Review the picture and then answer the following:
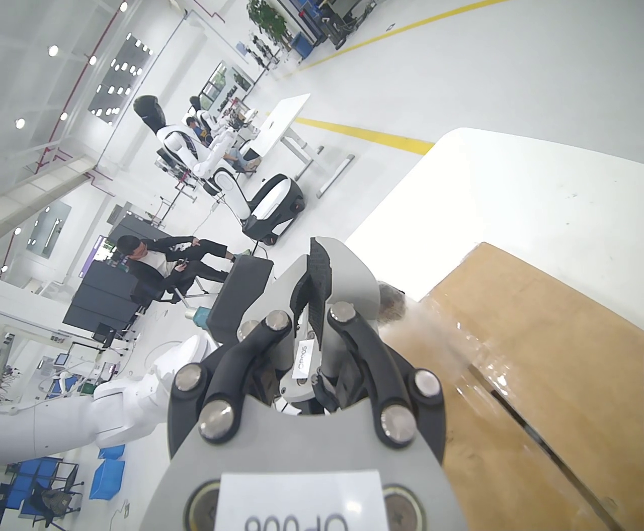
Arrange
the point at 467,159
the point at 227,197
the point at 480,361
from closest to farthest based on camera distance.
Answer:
the point at 480,361
the point at 467,159
the point at 227,197

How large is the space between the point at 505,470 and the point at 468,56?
7.727 feet

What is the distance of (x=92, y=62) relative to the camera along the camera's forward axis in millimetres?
5111

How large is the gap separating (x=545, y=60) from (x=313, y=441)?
78.70 inches

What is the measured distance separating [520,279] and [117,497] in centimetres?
424.3

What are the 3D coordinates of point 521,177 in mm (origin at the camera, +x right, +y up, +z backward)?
(401, 149, -431)

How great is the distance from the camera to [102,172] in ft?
19.949

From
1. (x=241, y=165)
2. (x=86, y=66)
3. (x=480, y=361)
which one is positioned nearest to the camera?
(x=480, y=361)

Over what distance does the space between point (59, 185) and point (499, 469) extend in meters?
8.547

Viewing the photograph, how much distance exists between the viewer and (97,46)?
497.2 cm

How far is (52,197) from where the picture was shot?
17.887 feet

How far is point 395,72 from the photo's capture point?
2.242m

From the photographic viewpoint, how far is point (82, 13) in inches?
161.95

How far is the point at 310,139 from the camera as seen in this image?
3008mm

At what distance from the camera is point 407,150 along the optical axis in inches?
63.84

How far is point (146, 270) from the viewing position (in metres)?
2.083

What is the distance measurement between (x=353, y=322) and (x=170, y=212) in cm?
752.6

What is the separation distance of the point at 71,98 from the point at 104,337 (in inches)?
226.94

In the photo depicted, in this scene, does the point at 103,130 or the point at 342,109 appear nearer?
the point at 342,109

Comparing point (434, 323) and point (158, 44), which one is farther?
point (158, 44)

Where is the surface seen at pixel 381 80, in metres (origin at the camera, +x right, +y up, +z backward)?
(0.708, 1.794, -2.384)

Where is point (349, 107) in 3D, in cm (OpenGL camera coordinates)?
(41.2, 164.2, -262.5)

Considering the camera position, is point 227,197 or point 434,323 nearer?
point 434,323
